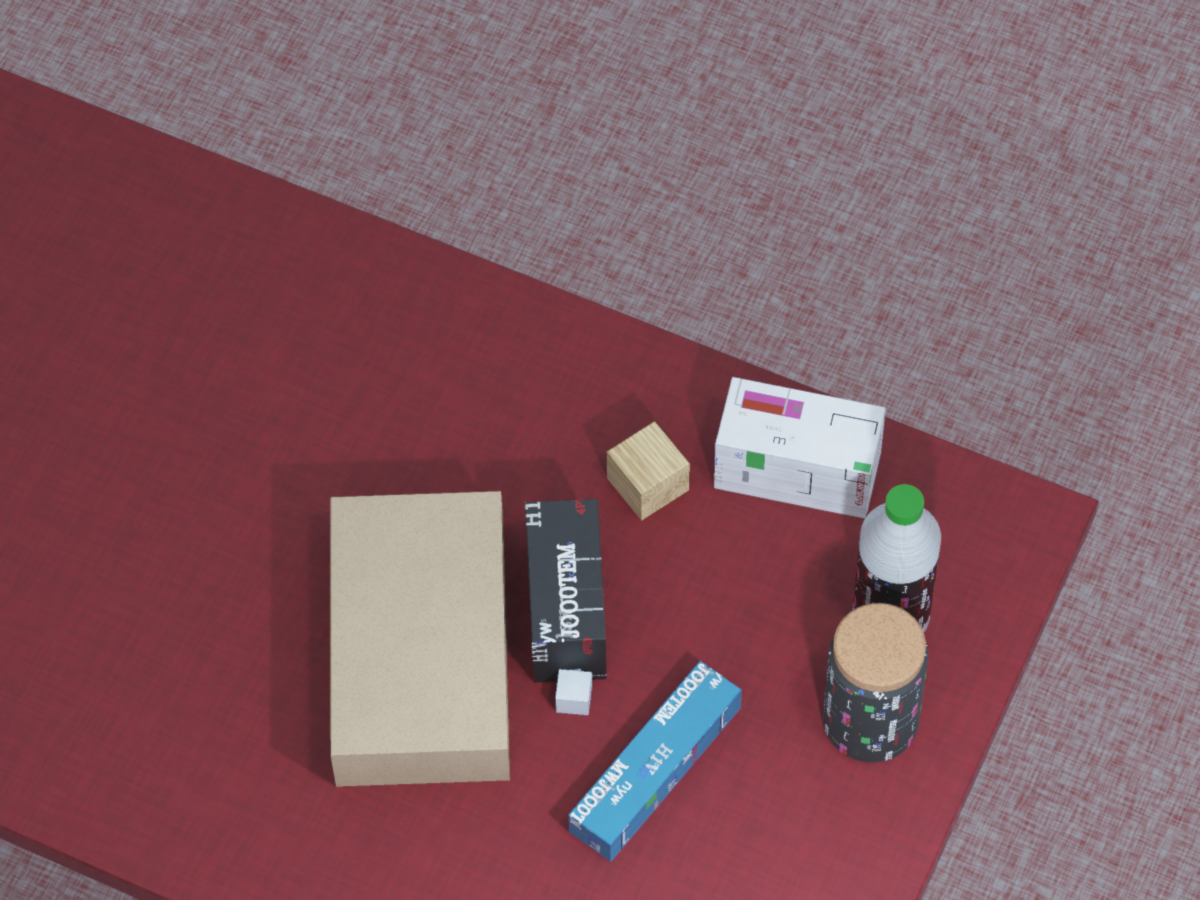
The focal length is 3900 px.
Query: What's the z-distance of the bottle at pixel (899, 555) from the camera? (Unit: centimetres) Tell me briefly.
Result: Close to 310 centimetres.
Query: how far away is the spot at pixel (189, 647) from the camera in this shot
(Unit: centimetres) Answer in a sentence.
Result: It's roughly 324 centimetres from the lens.
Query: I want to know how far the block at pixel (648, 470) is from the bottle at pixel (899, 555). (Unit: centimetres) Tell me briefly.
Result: 26 centimetres
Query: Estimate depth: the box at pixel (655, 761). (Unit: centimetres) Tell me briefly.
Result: 314 centimetres from the camera.
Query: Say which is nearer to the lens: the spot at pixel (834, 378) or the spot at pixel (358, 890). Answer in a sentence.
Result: The spot at pixel (358, 890) is the nearer one.
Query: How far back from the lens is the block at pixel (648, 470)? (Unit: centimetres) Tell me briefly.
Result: Approximately 326 centimetres.
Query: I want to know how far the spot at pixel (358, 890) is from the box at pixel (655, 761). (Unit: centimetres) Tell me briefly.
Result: About 26 centimetres.
